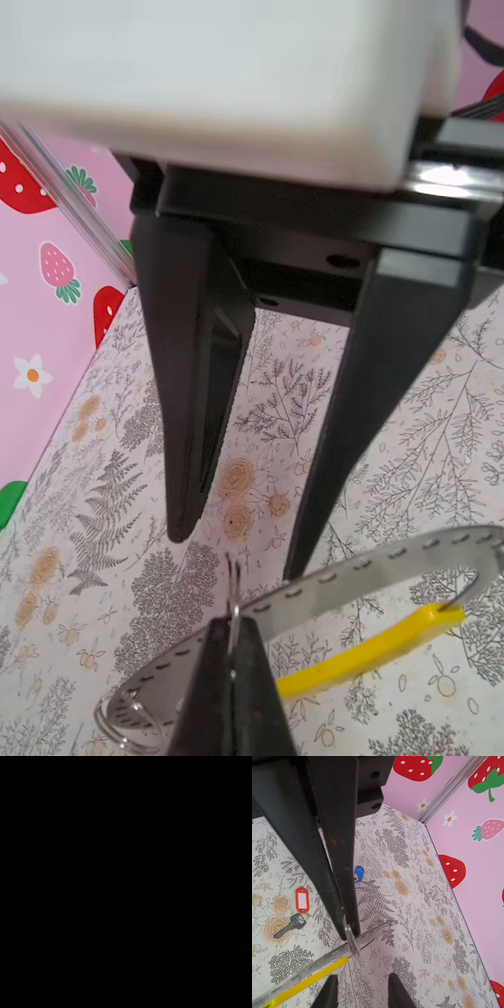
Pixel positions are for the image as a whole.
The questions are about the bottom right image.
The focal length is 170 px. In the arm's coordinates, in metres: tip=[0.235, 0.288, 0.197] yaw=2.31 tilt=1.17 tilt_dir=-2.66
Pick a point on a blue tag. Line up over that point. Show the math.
Blue tag: pixel (358, 873)
Where the gripper would land: (291, 1005)
Offset right in the image ≈ 0.095 m
Offset up in the image ≈ 0.251 m
Image right, in the arm's axes = (cos(yaw), sin(yaw)) = (cos(2.31), sin(2.31)) = (-0.674, 0.739)
Image up, in the arm's axes = (-sin(yaw), cos(yaw)) = (-0.739, -0.674)
Move = offset right · image right + offset up · image up = 0.095 · (-0.674, 0.739) + 0.251 · (-0.739, -0.674) = (-0.250, -0.099) m
Target = tip + move = (0.235, 0.288) + (-0.250, -0.099) = (-0.015, 0.189) m
Length of the move = √((-0.250)² + (-0.099)²) = 0.269 m
Lined up before the move (within 0.02 m)? 0.269 ≥ 0.02, so no
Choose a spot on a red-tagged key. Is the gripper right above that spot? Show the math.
Red-tagged key: pixel (292, 924)
Where the gripper would land: (291, 1005)
Offset right in the image ≈ -0.022 m
Offset up in the image ≈ 0.103 m
Image right, in the arm's axes = (cos(yaw), sin(yaw)) = (cos(2.31), sin(2.31)) = (-0.674, 0.739)
Image up, in the arm's axes = (-sin(yaw), cos(yaw)) = (-0.739, -0.674)
Move = offset right · image right + offset up · image up = -0.022 · (-0.674, 0.739) + 0.103 · (-0.739, -0.674) = (-0.061, -0.086) m
Target = tip + move = (0.235, 0.288) + (-0.061, -0.086) = (0.174, 0.202) m
Length of the move = √((-0.061)² + (-0.086)²) = 0.105 m
Lined up (within 0.02 m)? 0.105 ≥ 0.02, so no
